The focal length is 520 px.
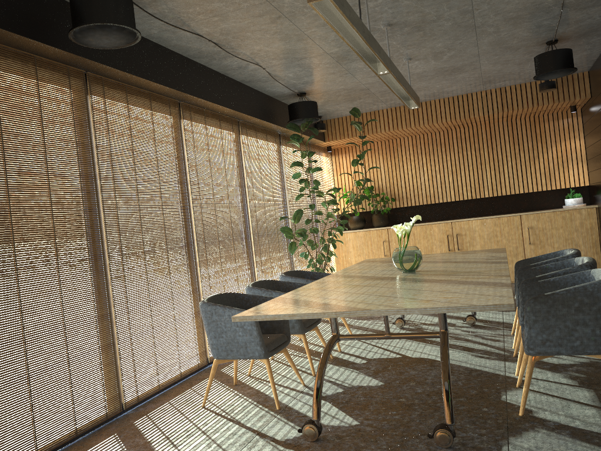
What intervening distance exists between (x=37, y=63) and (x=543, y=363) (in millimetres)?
5043

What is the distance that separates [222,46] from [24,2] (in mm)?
2150

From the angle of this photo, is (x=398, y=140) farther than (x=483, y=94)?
Yes

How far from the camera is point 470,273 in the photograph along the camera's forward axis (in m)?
4.47

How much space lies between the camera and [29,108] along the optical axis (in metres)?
4.03

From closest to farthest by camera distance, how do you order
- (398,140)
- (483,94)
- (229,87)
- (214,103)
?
(214,103)
(229,87)
(483,94)
(398,140)

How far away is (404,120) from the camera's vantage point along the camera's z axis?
9.66 m

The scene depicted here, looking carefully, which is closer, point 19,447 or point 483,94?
point 19,447

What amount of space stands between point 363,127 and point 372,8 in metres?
5.00

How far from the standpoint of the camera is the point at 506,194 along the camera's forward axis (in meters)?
10.3

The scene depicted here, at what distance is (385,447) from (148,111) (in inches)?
156

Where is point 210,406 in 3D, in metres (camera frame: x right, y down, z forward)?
(-0.79, 1.60, 4.59)

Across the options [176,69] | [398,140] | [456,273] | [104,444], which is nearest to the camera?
[104,444]

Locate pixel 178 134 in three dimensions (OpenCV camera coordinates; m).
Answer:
(-1.38, -1.04, 5.92)

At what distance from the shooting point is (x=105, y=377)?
447 cm

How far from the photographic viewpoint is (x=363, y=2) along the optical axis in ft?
15.8

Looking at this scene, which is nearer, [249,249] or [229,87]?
[229,87]

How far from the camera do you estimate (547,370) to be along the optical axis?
4554mm

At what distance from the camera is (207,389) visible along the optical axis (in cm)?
460

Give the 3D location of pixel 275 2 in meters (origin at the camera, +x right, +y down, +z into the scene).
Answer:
(-0.22, -1.98, 4.64)

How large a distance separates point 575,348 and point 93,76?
4491mm

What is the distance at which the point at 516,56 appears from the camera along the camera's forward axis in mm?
7203

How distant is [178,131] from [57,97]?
173 cm
